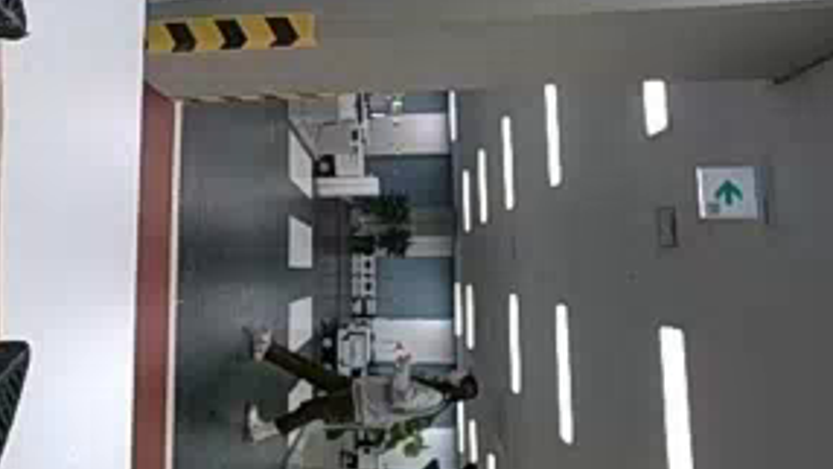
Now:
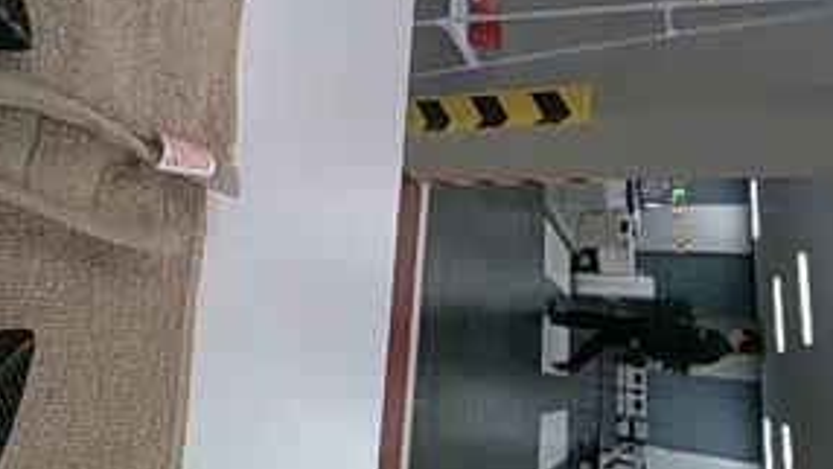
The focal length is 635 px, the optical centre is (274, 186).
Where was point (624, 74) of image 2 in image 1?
[339, 4]
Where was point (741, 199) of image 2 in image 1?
[443, 108]
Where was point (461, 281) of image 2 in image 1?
[215, 191]
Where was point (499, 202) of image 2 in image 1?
[248, 118]
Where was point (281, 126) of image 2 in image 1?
[45, 66]
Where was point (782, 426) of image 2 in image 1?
[467, 287]
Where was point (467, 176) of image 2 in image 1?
[213, 92]
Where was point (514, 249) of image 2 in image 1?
[262, 159]
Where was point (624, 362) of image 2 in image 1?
[357, 252]
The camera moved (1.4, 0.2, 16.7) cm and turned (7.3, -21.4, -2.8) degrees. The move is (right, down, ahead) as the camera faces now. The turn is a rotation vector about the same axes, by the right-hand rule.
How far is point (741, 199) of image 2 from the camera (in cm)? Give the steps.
In image 1: (443, 108)
Lens distortion: small
Without the rotation = (443, 108) rotated by (-7.3, 21.4, 2.8) degrees = (741, 199)
Disparity in x = 741 − 741 = 0 px, too small to triangulate
Estimated depth ≈ 1069.0 cm
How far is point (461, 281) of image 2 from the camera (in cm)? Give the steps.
In image 1: (215, 191)
Lens distortion: small
Without the rotation = (215, 191) rotated by (-7.3, 21.4, 2.8) degrees = (456, 278)
Disparity in x = 456 − 461 = -5 px, too small to triangulate
Estimated depth ≈ 368.6 cm
